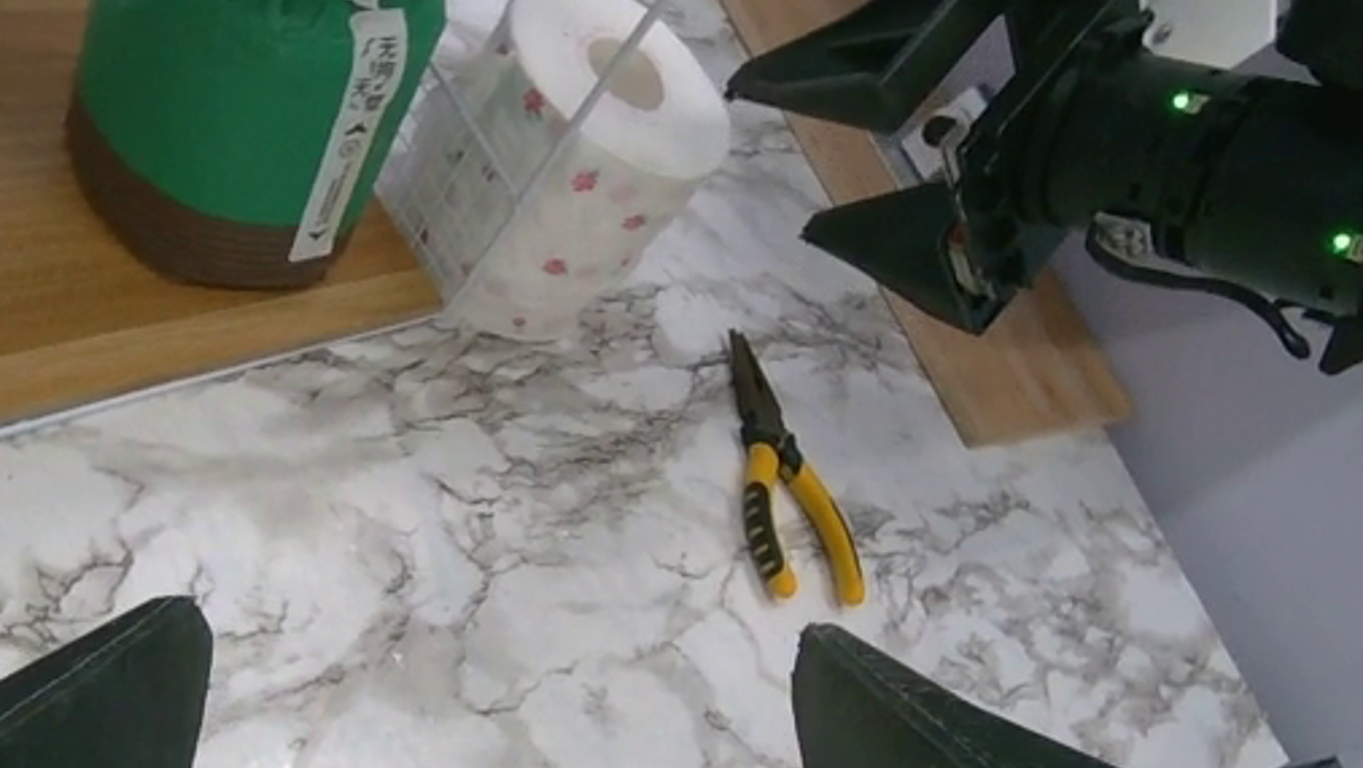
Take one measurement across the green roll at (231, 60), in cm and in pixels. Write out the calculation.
Physical span ≈ 10.8 cm
Endpoints: (87, 33), (410, 94)
Apparent span = √((410 - 87)² + (94 - 33)²) = 329 px
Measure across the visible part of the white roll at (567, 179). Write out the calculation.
Physical span ≈ 10.1 cm
Endpoints: (455, 86), (646, 245)
Apparent span = √((646 - 455)² + (245 - 86)²) = 249 px
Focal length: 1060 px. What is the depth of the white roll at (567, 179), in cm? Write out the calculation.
Distance from the camera = focal length × physical span / apparent span = 1060 × 10.1 / 249 = 43.0 cm
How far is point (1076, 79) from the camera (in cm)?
33.0
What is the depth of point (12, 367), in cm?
35.0
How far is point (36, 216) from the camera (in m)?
0.378
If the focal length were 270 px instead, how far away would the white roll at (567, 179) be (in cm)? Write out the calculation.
Distance from the camera = focal length × physical span / apparent span = 270 × 10.1 / 249 = 11.0 cm
